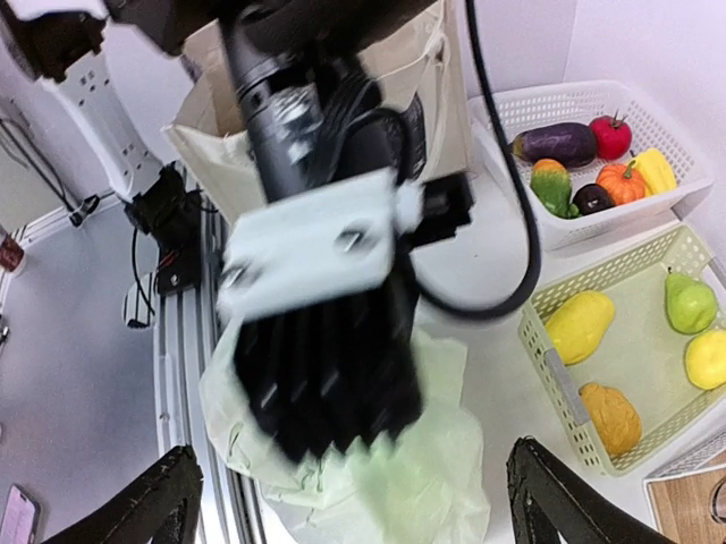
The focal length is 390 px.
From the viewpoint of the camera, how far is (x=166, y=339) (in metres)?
0.482

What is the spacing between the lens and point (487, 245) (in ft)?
1.659

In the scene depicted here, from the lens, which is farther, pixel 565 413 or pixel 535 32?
pixel 535 32

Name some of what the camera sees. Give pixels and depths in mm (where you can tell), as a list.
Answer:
- bag (442, 499)
- green basket (545, 363)
- white basket (681, 159): 447 mm

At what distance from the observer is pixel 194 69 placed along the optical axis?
0.345 metres

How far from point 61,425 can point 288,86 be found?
0.575 meters

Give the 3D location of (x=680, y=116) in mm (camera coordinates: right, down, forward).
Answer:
(517, -249, 435)

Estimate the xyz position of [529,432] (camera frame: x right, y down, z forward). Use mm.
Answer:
(189, 173, 370)

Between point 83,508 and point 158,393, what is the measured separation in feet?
0.668

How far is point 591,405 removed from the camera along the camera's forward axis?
0.326 m

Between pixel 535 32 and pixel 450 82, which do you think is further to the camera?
pixel 535 32

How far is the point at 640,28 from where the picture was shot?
0.436 m

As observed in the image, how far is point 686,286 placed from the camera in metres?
0.367

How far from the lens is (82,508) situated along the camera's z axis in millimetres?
360

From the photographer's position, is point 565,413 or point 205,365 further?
point 205,365

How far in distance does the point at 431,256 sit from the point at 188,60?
380 millimetres

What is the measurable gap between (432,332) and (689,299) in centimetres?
33.3

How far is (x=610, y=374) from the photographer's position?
381 mm
